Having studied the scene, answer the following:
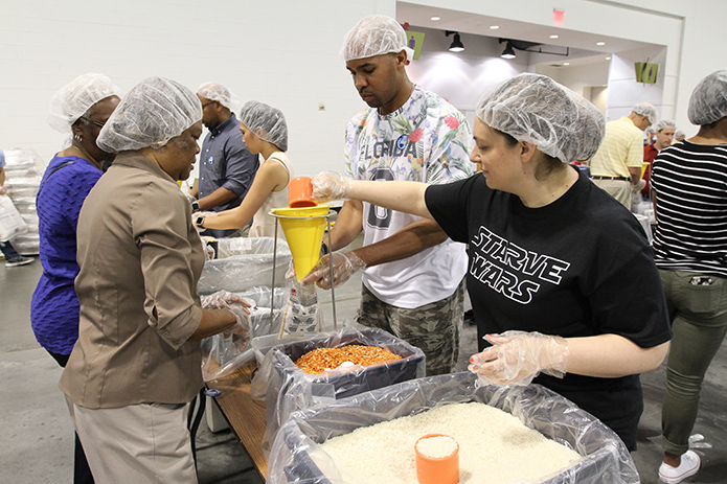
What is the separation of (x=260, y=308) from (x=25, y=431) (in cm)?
166

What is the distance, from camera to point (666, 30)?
9938 millimetres

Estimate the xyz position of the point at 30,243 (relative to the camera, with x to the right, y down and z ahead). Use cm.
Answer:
(-391, 1, 571)

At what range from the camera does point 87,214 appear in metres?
1.17

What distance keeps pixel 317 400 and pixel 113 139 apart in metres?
0.82

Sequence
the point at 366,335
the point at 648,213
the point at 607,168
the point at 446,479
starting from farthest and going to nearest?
the point at 607,168
the point at 648,213
the point at 366,335
the point at 446,479

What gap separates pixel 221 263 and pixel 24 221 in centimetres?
489

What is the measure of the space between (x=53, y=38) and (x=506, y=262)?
5.73 metres

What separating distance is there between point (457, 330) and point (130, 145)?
3.99 feet

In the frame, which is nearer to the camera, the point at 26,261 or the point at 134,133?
the point at 134,133

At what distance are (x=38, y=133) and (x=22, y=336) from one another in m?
2.61

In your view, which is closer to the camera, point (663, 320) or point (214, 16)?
point (663, 320)

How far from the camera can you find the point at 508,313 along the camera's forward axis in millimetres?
1106

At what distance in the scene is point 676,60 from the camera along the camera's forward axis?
1027 centimetres

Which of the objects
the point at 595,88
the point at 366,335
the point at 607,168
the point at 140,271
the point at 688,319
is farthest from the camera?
the point at 595,88

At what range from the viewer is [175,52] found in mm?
5582

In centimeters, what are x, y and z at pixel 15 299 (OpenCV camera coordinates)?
(-313, 52, 437)

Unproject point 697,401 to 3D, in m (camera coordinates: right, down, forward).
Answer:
(1.45, 0.69, 2.11)

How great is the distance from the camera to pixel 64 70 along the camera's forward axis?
16.9 ft

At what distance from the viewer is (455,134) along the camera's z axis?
5.18ft

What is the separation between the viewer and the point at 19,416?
8.94ft

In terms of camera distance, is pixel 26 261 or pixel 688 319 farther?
pixel 26 261

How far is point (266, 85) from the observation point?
20.3 ft
